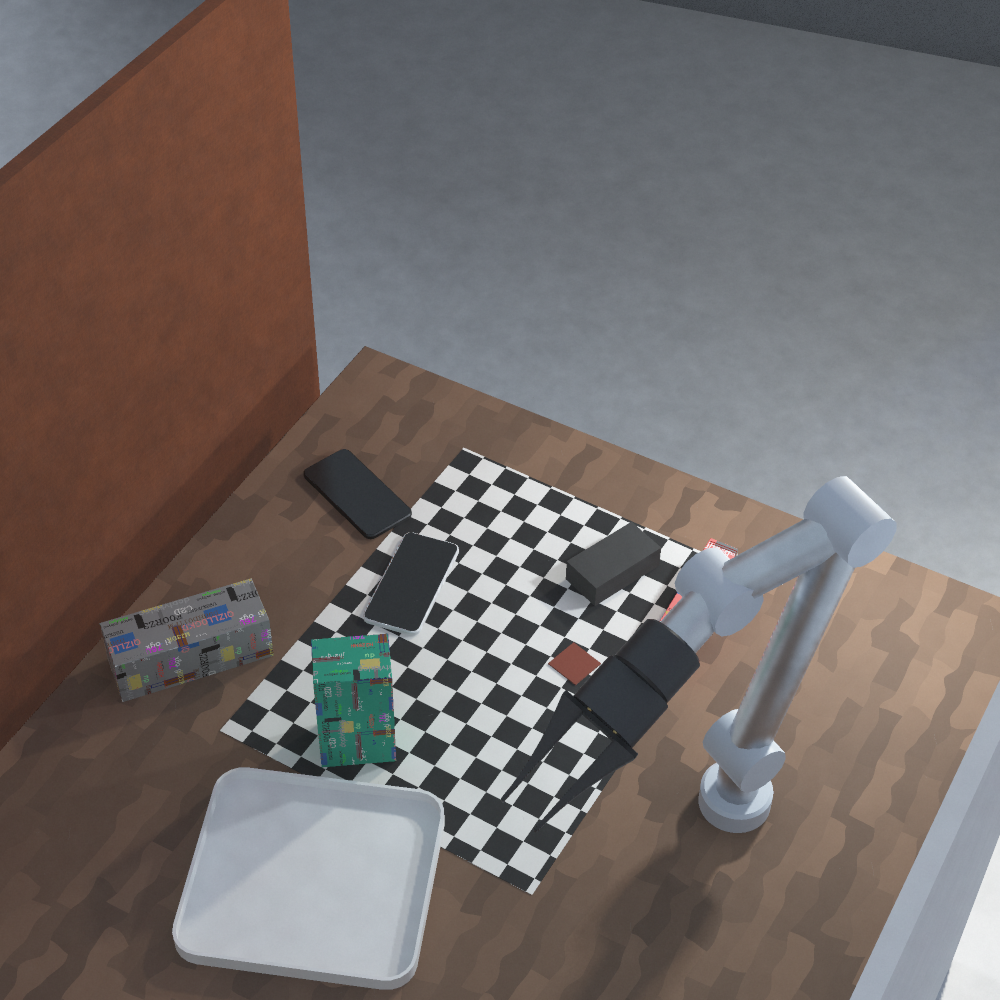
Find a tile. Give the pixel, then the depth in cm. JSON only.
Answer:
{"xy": [574, 663], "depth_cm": 228.9}

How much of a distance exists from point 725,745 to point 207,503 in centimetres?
91.5

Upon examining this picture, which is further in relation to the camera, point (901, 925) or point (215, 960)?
point (215, 960)

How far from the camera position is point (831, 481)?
73.66 inches

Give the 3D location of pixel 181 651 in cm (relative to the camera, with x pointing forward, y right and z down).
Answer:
(222.2, -37.8, 18.0)

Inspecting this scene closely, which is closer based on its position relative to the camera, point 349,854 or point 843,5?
point 349,854

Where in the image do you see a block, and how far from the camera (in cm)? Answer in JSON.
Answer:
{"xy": [613, 563], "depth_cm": 235.7}

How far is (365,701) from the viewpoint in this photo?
209.9 cm

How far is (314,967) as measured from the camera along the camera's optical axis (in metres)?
2.004

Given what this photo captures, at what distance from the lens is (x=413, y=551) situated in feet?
7.880

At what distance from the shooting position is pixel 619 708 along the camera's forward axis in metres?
1.882

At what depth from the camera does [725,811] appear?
2.108 m

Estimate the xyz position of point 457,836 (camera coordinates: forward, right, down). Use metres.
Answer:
(2.121, -0.048, 0.381)

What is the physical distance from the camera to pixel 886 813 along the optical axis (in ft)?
7.055

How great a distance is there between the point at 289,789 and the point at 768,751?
0.551 meters

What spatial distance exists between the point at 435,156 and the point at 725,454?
44.78 inches

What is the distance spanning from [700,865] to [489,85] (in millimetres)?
2866

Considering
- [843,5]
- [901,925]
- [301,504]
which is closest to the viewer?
[901,925]

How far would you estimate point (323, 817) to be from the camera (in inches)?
83.97
